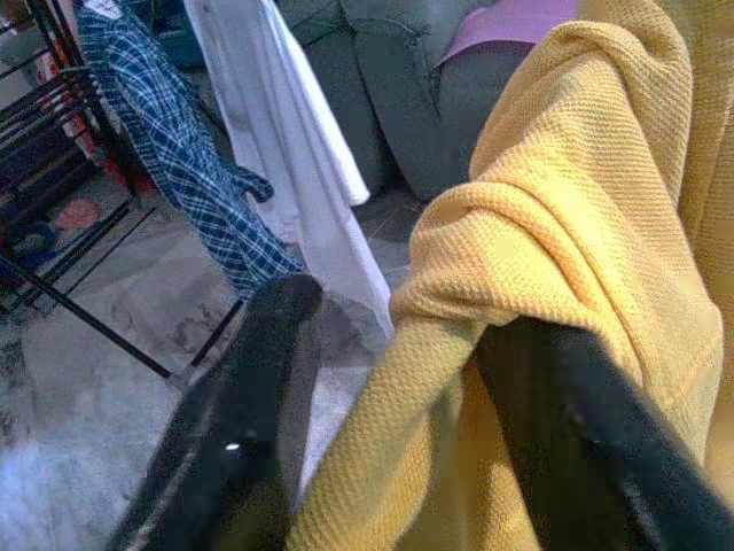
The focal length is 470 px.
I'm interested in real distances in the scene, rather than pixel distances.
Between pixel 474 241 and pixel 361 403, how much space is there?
30 millimetres

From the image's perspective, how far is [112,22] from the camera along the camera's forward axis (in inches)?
17.27

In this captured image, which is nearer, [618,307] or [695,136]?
[618,307]

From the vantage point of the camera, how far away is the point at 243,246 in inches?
19.71

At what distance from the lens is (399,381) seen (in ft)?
0.223

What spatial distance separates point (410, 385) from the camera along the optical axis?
6.8 cm

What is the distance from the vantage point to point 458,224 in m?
0.075

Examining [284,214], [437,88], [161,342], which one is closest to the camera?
[284,214]

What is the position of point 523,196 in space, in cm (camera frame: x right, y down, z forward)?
(2.5, -1.3, 7.5)

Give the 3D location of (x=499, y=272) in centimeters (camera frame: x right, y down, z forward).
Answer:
(1.9, 0.0, 6.8)

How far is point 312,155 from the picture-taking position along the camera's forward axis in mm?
606

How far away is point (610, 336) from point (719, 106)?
80 millimetres

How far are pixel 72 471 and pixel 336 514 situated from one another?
1.145 metres

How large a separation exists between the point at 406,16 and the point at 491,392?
3.001ft

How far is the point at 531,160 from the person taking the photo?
85mm

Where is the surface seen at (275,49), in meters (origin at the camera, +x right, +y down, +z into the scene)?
(-0.110, -0.266, 0.542)

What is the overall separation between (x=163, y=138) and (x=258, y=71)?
0.202 metres

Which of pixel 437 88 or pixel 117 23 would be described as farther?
pixel 437 88

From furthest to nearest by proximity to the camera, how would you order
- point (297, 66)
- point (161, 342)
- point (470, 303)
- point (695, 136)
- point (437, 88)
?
point (161, 342)
point (437, 88)
point (297, 66)
point (695, 136)
point (470, 303)

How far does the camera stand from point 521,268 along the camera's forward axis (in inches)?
2.76

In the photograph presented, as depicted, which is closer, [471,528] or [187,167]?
[471,528]

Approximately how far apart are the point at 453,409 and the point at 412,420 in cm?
1.5

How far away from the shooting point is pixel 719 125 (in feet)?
0.368
